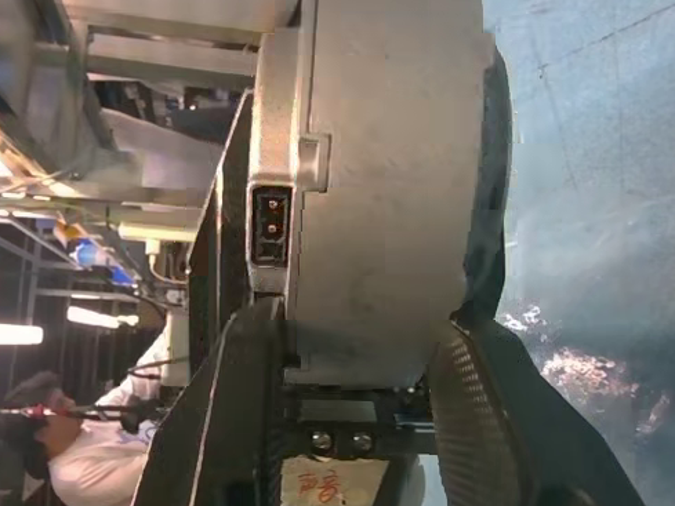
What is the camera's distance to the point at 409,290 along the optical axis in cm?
8.0

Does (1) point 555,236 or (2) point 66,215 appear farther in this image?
(2) point 66,215

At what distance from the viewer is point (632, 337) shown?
18.0cm

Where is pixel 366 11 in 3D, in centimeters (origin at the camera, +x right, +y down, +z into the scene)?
(0.4, -3.6, 8.0)

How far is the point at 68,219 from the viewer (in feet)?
2.90

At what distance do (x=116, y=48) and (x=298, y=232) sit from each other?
102.8 centimetres

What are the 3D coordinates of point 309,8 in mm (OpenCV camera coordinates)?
(-4, -36, 80)

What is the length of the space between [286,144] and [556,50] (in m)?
0.20

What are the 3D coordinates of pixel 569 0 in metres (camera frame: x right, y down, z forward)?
(0.096, -0.105, 0.232)

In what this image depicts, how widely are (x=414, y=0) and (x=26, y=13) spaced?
90.1 cm

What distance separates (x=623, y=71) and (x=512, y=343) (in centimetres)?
16.2

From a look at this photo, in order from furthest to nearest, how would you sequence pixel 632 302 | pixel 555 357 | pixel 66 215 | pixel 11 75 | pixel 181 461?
pixel 66 215
pixel 11 75
pixel 555 357
pixel 632 302
pixel 181 461

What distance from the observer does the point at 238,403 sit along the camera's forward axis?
67mm

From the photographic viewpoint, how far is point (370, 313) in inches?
3.21

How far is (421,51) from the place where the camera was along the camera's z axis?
7.9 cm

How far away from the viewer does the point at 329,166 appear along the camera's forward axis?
75mm

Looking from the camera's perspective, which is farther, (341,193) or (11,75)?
(11,75)

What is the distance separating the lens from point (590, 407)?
0.633ft

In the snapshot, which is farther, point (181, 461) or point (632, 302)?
point (632, 302)

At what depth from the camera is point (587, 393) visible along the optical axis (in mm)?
195

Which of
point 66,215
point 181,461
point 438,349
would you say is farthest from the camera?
point 66,215

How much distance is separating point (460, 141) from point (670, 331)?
0.13 meters

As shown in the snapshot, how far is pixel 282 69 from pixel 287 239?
2.7 centimetres
